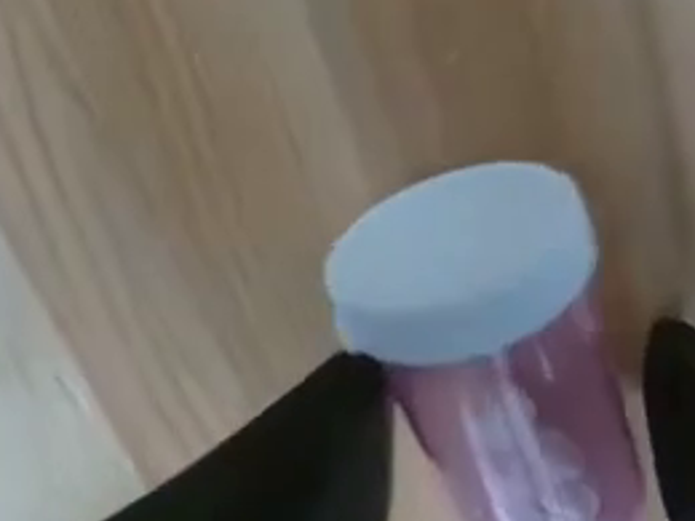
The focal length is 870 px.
How far is the pink bottle @ x=519, y=442 from where the picture was taken?
Answer: About 8.6 centimetres.
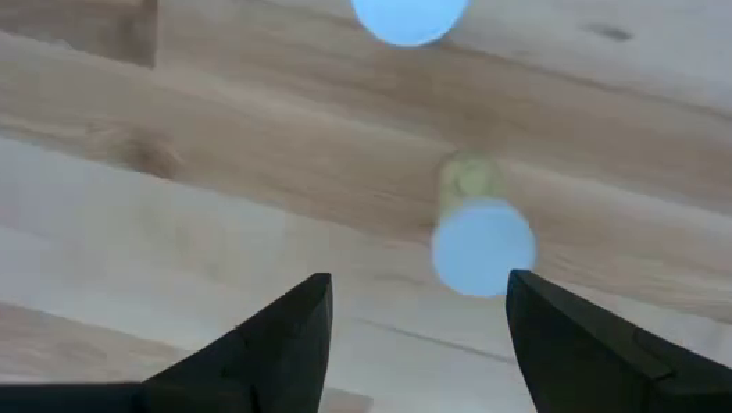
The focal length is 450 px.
How far is the yellow-green bottle @ x=482, y=248 from where the picture was taken?
Answer: About 11.2 centimetres.
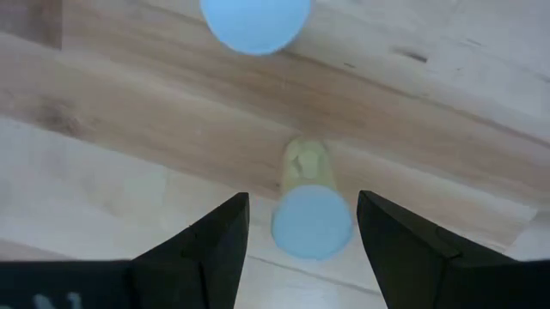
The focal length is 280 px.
How far is the round white cap @ x=310, y=214 from where the picture was taken?
Answer: About 8.4 centimetres.
